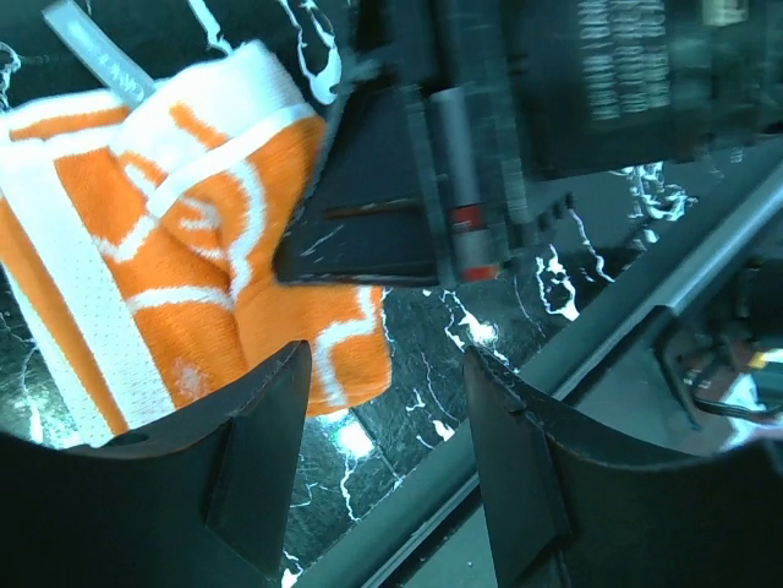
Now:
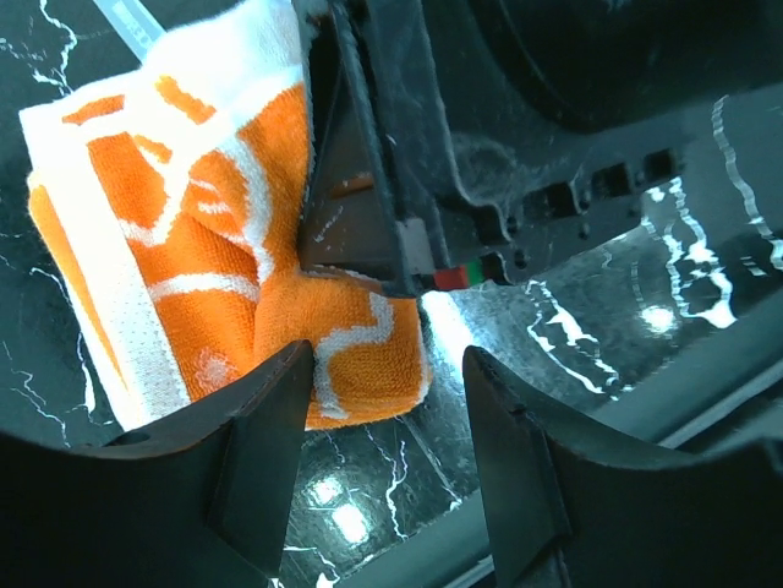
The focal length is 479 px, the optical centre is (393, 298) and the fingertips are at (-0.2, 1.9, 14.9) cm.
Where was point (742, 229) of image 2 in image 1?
[578, 248]
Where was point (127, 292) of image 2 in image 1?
[108, 305]
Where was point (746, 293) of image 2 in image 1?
[583, 294]
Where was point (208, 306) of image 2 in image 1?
[181, 318]
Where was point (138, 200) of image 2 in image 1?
[107, 217]
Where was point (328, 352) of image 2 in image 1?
[326, 348]
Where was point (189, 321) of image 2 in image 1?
[160, 333]
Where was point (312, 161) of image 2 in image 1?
[314, 185]
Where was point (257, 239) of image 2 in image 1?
[242, 253]
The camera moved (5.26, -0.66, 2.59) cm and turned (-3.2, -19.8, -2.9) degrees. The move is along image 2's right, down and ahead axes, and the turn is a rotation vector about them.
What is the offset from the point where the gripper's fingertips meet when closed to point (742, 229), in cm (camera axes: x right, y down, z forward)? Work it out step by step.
Same point in image 1: (578, 248)
Lens distortion: small
Without the rotation = (578, 248) rotated by (3.2, 19.8, 2.9) degrees = (815, 222)
Shift in x = 815 − 742 = 73 px
Pixels from centre = 815 − 393 = 422 px
Depth = (focal length × move right − pixels from centre × move ahead) ÷ shift = (479 × 5.26 − 422 × 2.59) ÷ 73 = (2519.54 − 1092.98) ÷ 73 = 1426.56 ÷ 73 = 19.5 cm
Right of the camera ≈ 14.4 cm
Down from the camera ≈ -2.9 cm
Offset = (right, down, depth) − fingertips = (14.4, -2.9, 19.5) − (-0.2, 1.9, 14.9) = (14.6, -4.8, 4.6) cm
Would the fingertips close on that exact spot? no
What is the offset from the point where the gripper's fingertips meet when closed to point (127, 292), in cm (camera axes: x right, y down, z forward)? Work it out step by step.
Same point in image 1: (108, 305)
Lens distortion: small
Without the rotation = (108, 305) rotated by (3.2, 19.8, 2.9) degrees = (301, 270)
Shift in x = 301 − 127 = 174 px
Pixels from centre = 301 − 393 = -92 px
Depth = (focal length × move right − pixels from centre × move ahead) ÷ shift = (479 × 5.26 − (-92) × 2.59) ÷ 174 = (2519.54 − (-238.28)) ÷ 174 = 2757.82 ÷ 174 = 15.8 cm
Right of the camera = (x − centre x) × depth ÷ focal length = (127 − 393) × 15.8 ÷ 479 = -8.8 cm
Down from the camera = (y − centre y) × depth ÷ focal length = (292 − 298) × 15.8 ÷ 479 = -0.2 cm
Offset = (right, down, depth) − fingertips = (-8.8, -0.2, 15.8) − (-0.2, 1.9, 14.9) = (-8.6, -2.1, 0.9) cm
Would the fingertips close on that exact spot? no
